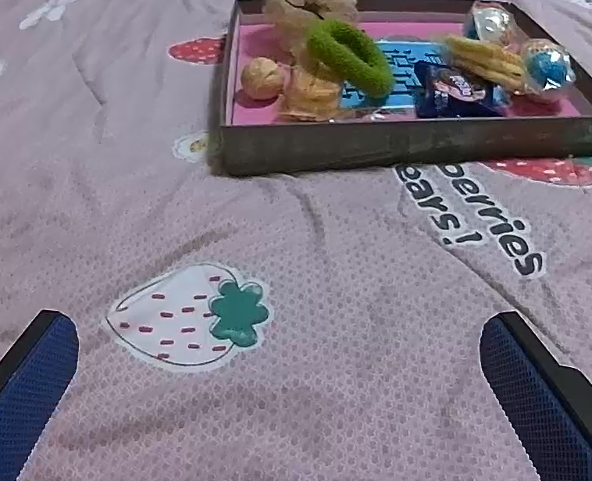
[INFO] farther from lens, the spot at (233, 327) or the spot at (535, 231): spot at (535, 231)
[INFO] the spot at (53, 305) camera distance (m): 0.218
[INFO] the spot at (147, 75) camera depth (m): 0.385
